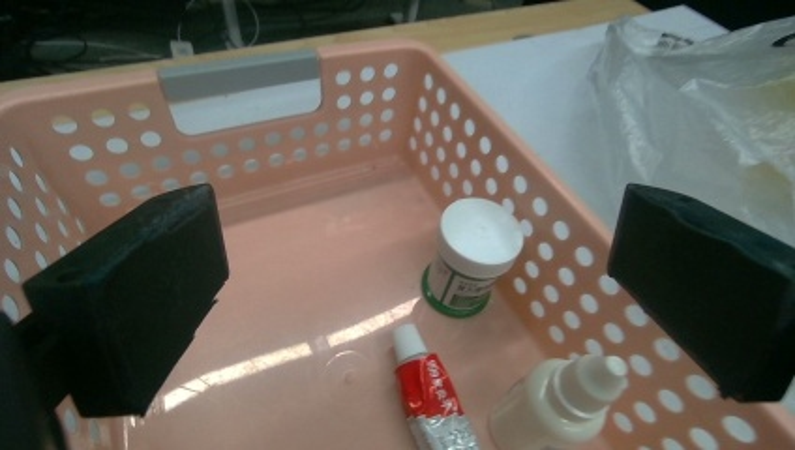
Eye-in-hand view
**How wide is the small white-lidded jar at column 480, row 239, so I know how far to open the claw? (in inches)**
approximately 1.2 inches

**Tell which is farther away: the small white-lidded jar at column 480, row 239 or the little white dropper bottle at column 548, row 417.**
the small white-lidded jar

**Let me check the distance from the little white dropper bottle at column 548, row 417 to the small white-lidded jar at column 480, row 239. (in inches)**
approximately 3.0 inches

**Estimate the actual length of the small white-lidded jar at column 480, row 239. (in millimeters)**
approximately 64 millimeters

